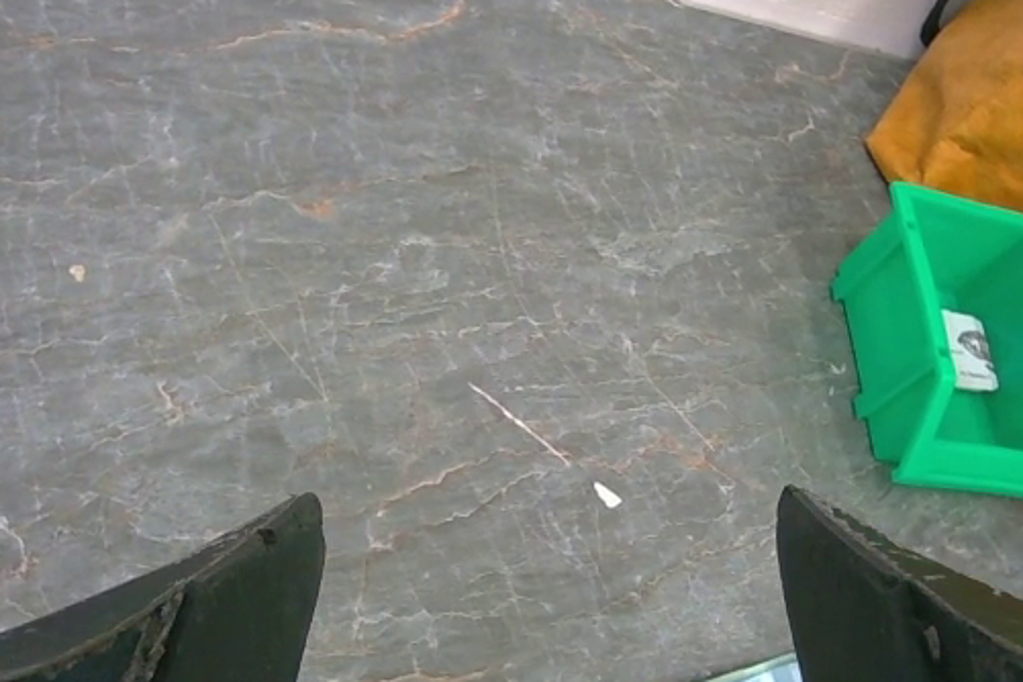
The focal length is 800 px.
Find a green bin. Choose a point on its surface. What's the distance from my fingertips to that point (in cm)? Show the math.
Where the fingertips would meet: pixel (548, 518), depth ≈ 14.9 cm
Green bin: pixel (948, 252), depth ≈ 53.3 cm
Forward = object depth − fingertip depth = 53.3 − 14.9 = 38.4 cm
Right of the fingertips ≈ 26.3 cm
Down from the fingertips ≈ -12.7 cm
Straight-line distance = √(forward² + right² + down²) = √(38.4² + 26.3² + (-12.7)²) = 48.2 cm
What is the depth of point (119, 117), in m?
0.439
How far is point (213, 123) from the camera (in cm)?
45.6
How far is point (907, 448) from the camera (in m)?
0.450
